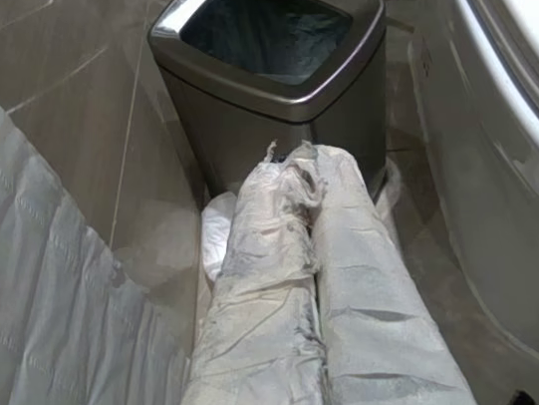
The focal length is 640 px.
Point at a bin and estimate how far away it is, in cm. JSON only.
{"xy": [266, 37], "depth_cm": 77.7}
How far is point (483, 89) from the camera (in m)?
0.454
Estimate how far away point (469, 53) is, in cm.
46.8
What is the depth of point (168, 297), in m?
0.738
